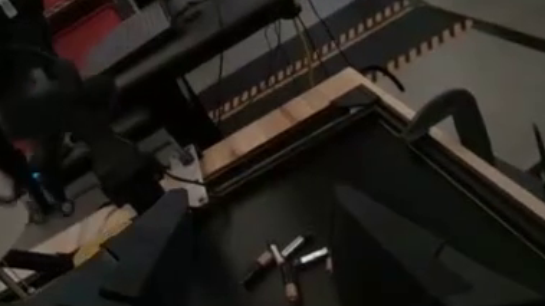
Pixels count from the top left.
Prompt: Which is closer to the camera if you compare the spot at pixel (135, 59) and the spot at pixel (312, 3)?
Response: the spot at pixel (135, 59)

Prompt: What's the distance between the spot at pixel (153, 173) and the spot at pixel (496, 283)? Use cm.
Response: ~62.2 cm

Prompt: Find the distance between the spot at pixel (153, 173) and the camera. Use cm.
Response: ~65.5 cm

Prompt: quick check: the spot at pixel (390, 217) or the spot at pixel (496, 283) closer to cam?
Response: the spot at pixel (496, 283)

